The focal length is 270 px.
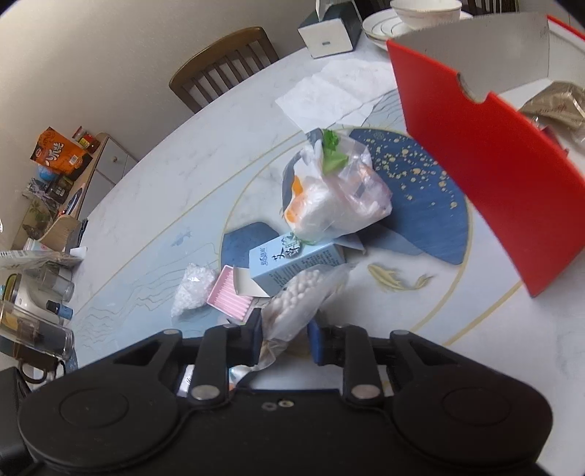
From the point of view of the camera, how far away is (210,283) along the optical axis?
0.825ft

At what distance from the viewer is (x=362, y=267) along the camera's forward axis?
0.208 meters

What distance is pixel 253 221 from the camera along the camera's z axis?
0.934ft

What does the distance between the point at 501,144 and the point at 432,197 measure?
9.6 cm

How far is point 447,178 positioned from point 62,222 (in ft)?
2.787

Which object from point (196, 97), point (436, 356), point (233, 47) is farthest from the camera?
point (196, 97)

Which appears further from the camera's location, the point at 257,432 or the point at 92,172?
the point at 92,172

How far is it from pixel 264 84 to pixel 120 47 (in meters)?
0.828

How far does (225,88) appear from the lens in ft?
3.330

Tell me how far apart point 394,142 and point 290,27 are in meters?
1.070

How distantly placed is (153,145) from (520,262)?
133.7cm

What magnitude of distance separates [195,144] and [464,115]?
0.431 metres

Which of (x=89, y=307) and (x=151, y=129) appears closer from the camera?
(x=89, y=307)

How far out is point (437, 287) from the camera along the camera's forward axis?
174 mm

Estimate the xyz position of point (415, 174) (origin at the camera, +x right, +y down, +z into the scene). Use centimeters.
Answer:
(11.8, -6.9, 22.3)

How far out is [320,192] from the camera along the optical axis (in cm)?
17.6

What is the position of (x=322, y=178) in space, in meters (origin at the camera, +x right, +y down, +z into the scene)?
(0.024, -0.047, 0.175)

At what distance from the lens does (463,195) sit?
0.632ft

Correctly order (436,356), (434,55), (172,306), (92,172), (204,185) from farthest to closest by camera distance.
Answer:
(92,172) → (204,185) → (172,306) → (434,55) → (436,356)

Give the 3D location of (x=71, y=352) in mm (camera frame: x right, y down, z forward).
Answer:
(-397, 189, 359)

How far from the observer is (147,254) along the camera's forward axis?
0.355 metres

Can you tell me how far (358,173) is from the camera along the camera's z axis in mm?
189

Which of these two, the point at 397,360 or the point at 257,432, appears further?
the point at 397,360
